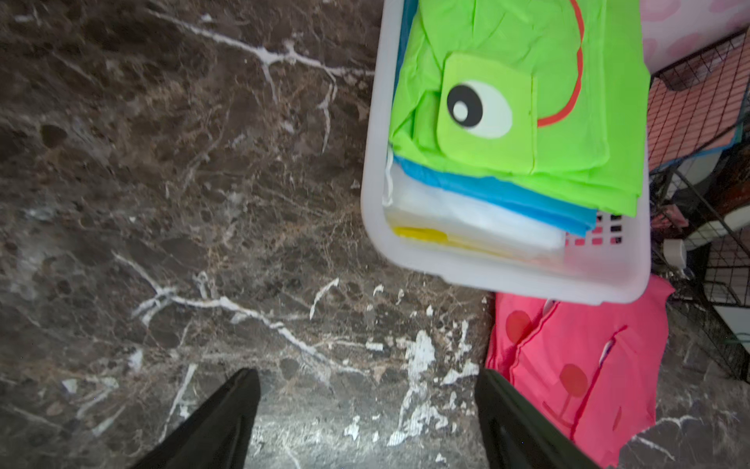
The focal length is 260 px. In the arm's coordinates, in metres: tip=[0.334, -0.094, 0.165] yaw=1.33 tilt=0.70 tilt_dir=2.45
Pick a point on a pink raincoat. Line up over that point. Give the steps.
Pink raincoat: at (576, 357)
Where the gripper would land: (309, 318)
Gap right in the image: about 0.297 m
Gap up in the image: about -0.051 m
Image right, in the arm's axes = (cos(yaw), sin(yaw)) = (cos(1.33), sin(1.33)) = (0.238, 0.971)
Image up, in the arm's axes = (-sin(yaw), cos(yaw)) = (-0.971, 0.238)
Move = gap right * image right + gap up * image up = 0.297 * (0.238, 0.971) + (-0.051) * (-0.971, 0.238) = (0.120, 0.276) m
Goal = tip + move = (0.334, -0.094) + (0.120, 0.276) = (0.454, 0.182) m
Length of the move = sqrt(0.120^2 + 0.276^2) = 0.301 m
Lined up already (within 0.02 m)? 0.301 >= 0.02, so no
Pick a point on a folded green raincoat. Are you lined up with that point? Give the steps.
Folded green raincoat: at (527, 81)
Where the gripper would land: (309, 318)
Gap right in the image: about 0.135 m
Gap up in the image: about 0.168 m
Image right, in the arm's axes = (cos(yaw), sin(yaw)) = (cos(1.33), sin(1.33)) = (0.238, 0.971)
Image up, in the arm's axes = (-sin(yaw), cos(yaw)) = (-0.971, 0.238)
Move = gap right * image right + gap up * image up = 0.135 * (0.238, 0.971) + 0.168 * (-0.971, 0.238) = (-0.131, 0.171) m
Goal = tip + move = (0.334, -0.094) + (-0.131, 0.171) = (0.203, 0.077) m
Length of the move = sqrt((-0.131)^2 + 0.171^2) = 0.215 m
Lined up (within 0.02 m)? 0.215 >= 0.02, so no
